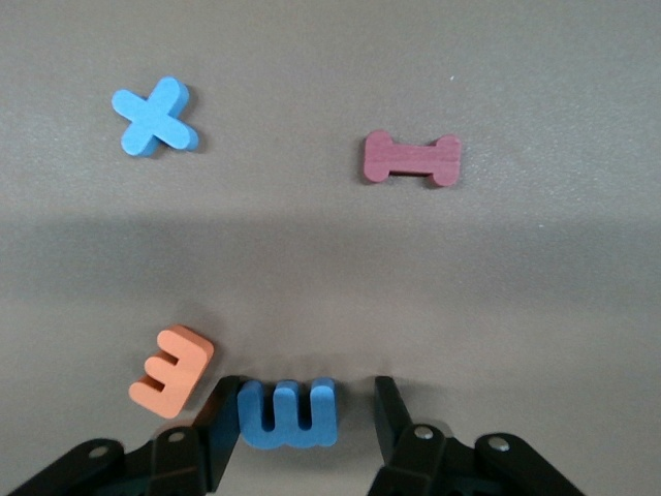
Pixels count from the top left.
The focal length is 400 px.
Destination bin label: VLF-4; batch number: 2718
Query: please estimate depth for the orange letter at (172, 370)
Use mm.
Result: 147 millimeters
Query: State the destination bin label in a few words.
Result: Bin label VLF-4
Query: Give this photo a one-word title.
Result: Shapes
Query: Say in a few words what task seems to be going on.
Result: Picking up foam-like shapes
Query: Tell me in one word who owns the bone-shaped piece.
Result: Unknown
